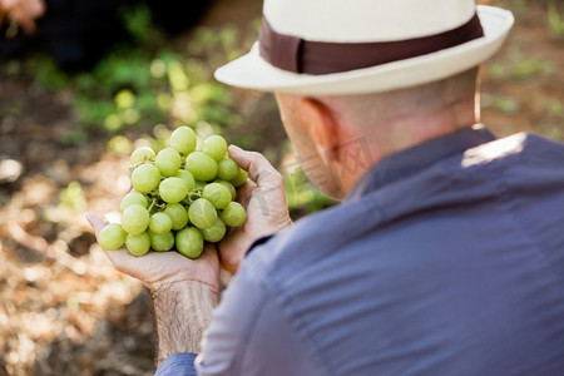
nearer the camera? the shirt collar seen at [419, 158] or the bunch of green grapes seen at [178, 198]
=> The shirt collar.
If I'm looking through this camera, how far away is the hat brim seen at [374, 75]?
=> 1030mm.
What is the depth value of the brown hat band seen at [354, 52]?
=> 1061mm.
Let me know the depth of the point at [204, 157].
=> 1365mm.
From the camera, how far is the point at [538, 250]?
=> 1014mm.
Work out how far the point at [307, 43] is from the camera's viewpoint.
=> 1079mm.
